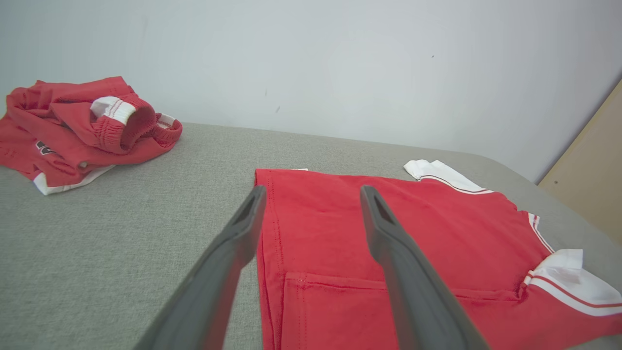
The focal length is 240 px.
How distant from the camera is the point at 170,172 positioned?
0.27 meters

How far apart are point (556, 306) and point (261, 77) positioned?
58.2 cm

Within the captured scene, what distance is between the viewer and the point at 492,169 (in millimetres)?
549

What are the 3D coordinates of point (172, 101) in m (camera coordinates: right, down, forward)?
(-0.291, -0.178, 0.488)

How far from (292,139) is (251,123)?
183mm

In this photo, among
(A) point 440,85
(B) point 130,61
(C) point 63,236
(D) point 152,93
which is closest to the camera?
(C) point 63,236

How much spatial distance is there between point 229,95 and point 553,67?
0.98 m

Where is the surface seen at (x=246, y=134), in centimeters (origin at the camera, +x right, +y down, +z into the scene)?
(-11.1, -8.8, 40.6)

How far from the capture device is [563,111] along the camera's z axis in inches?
32.10

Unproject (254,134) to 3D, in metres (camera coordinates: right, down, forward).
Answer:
(-0.099, -0.090, 0.412)

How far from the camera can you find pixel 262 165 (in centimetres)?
32.3

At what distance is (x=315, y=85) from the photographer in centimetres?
54.8

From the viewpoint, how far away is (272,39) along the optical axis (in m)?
0.47

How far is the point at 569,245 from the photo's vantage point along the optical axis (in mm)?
351

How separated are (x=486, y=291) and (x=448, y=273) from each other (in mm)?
39

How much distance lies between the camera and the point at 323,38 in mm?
498

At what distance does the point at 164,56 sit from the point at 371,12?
43.4 cm

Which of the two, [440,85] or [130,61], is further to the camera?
[440,85]

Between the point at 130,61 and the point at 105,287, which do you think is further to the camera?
the point at 130,61

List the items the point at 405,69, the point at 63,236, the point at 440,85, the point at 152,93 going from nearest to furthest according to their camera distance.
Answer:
the point at 63,236, the point at 152,93, the point at 405,69, the point at 440,85

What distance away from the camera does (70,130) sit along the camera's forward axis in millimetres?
222

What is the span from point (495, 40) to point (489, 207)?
0.54 m

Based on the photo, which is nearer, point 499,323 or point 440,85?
point 499,323
